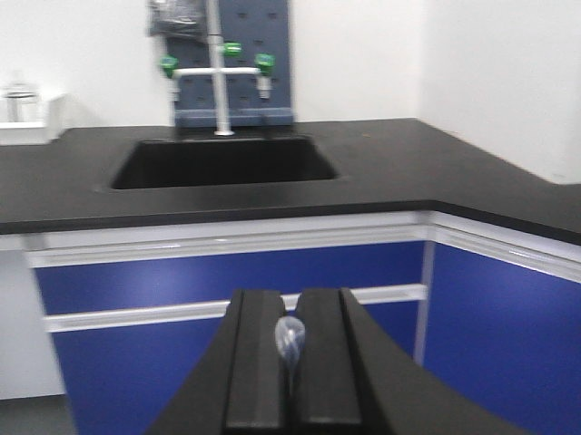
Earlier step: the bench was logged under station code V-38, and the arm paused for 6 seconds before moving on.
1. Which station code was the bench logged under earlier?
V-38
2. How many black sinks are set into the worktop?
Just one
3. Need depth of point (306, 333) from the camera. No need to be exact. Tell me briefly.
About 92 millimeters.
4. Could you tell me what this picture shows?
A gripper points toward a lab-style bench with a dark worktop, a black sink, a tap with green knobs, and blue cabinet fronts below.
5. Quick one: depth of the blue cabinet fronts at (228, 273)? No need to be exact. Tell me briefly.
It's about 910 millimeters away.
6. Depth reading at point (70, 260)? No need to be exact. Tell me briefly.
About 786 millimeters.
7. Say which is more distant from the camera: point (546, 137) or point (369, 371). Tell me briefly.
That would be point (546, 137).
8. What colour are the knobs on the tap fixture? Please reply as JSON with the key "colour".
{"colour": "green"}
